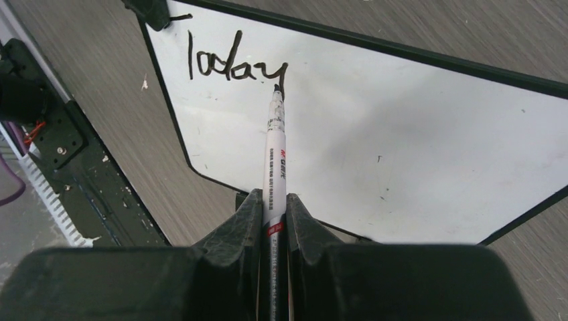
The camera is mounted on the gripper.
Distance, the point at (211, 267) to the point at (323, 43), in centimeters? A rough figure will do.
16 centimeters

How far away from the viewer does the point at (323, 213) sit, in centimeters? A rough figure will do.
The camera is 32 centimeters from the point at (323, 213).

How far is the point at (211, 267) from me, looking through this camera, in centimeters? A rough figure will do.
About 4 centimeters from the camera.

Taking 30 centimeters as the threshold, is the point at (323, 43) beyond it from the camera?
no

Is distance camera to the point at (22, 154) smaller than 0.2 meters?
no

